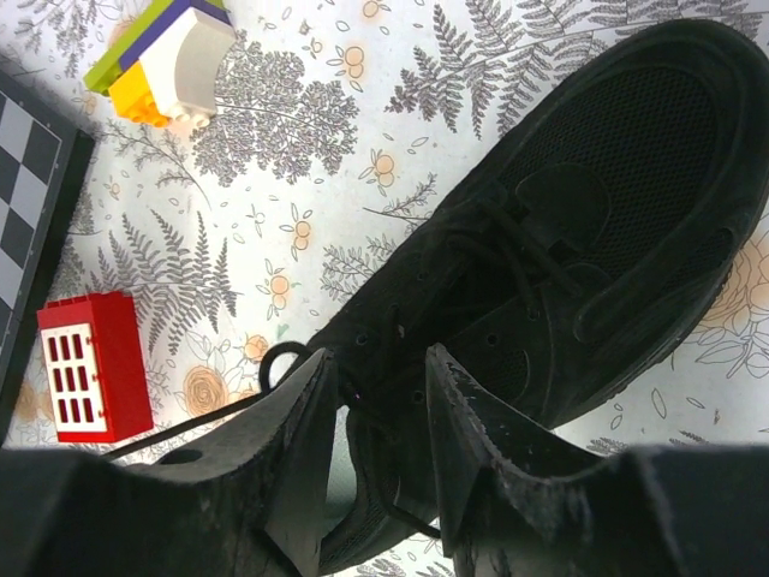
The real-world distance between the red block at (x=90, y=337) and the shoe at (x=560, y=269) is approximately twelve inches.
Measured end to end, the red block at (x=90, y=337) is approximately four inches.
